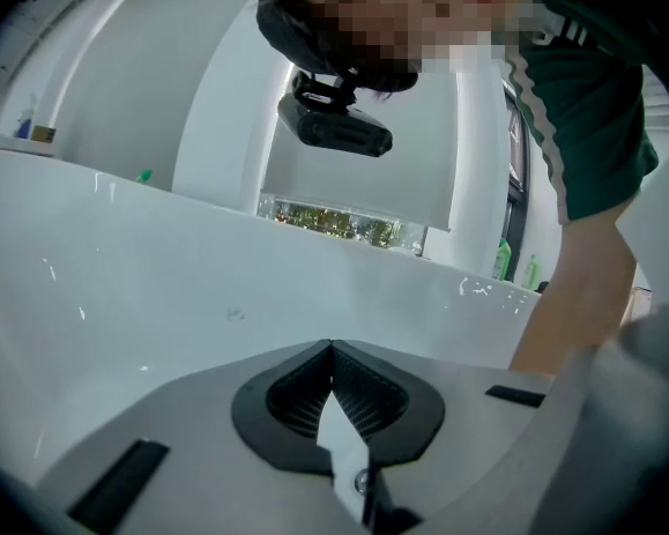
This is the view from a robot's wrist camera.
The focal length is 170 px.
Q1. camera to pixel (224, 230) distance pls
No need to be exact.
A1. Maybe 29 centimeters.

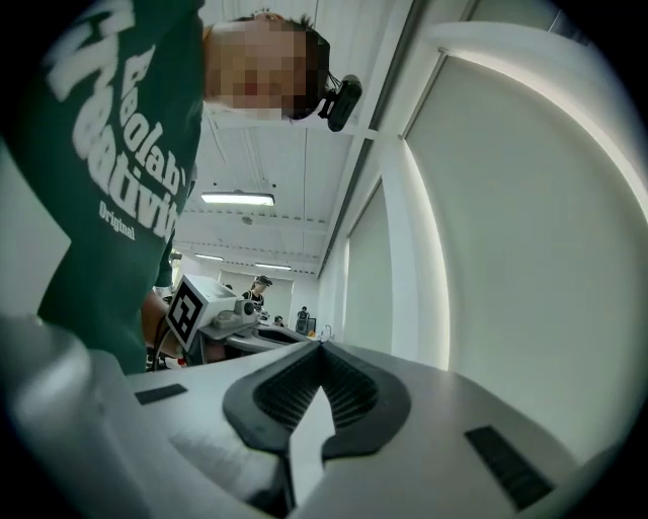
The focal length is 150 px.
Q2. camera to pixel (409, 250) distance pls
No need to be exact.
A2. Maybe 64 centimeters.

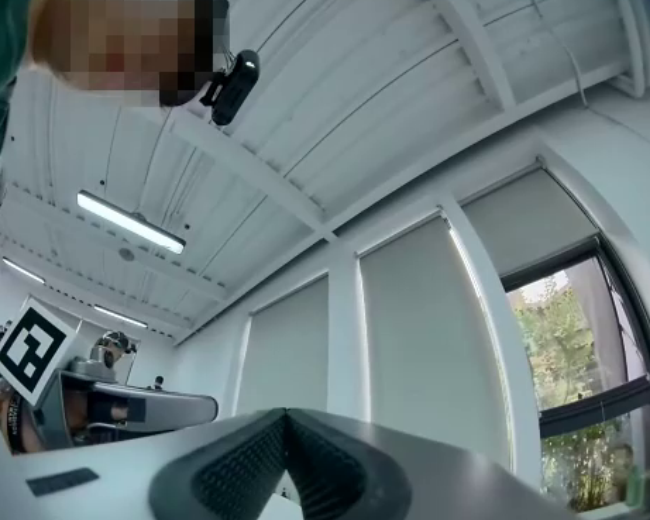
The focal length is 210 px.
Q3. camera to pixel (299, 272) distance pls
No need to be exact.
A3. Maybe 213 centimeters.

